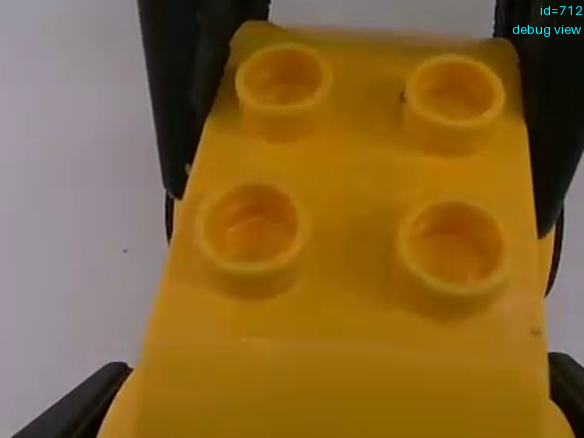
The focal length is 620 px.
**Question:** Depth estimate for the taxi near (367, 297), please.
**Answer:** Around 2.1 in.

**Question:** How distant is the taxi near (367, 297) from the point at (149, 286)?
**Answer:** Around 2.8 in.

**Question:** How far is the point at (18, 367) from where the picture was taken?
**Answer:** Around 4.4 in.

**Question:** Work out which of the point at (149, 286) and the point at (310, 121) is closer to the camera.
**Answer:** The point at (310, 121).

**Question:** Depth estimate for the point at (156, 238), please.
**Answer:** Around 4.8 in.

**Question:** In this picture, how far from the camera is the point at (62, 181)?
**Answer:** Around 5.1 in.

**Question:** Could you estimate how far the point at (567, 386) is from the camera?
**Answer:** Around 3.0 in.

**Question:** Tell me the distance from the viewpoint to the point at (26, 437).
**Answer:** Around 2.8 in.

